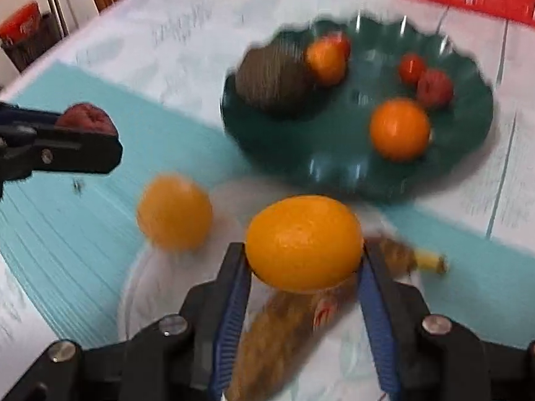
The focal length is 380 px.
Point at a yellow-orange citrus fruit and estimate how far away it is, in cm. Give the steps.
Location: (305, 242)
Edge pixels: (248, 260), (361, 229)
Span in the image = √((361 - 248)² + (260 - 229)²) = 117 px
True span ≈ 3.5 cm
Distance from the camera = focal length · true span / span in the image = 380 · 3.5 / 117 = 11.4 cm
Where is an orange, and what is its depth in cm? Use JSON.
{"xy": [175, 211], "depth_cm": 22.9}
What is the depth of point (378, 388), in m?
0.184
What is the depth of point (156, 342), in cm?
7.0
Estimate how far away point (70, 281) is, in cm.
24.5
